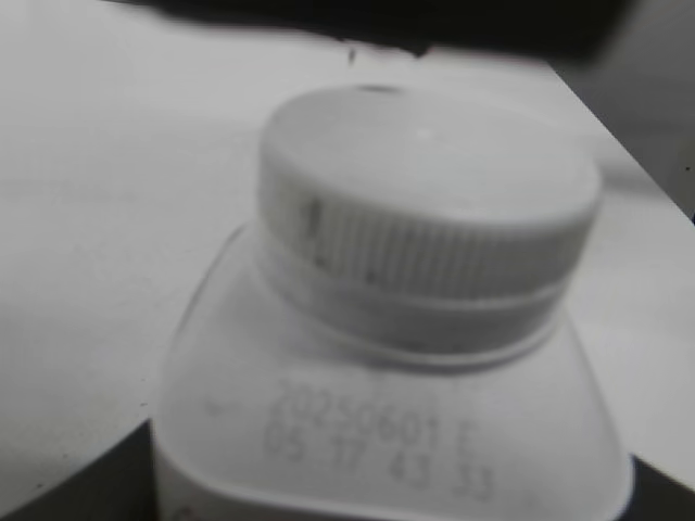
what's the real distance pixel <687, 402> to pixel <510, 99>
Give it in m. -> 0.328 m
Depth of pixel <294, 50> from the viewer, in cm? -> 52.1 cm
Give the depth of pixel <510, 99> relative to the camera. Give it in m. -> 0.476 m
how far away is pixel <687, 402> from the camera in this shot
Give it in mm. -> 208 mm
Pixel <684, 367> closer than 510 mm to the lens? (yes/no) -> yes
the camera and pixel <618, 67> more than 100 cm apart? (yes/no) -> no
